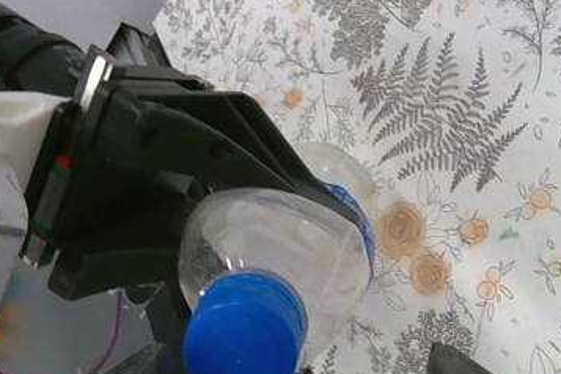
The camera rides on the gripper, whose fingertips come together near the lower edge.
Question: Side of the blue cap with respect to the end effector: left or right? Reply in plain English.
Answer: Left, no doubt.

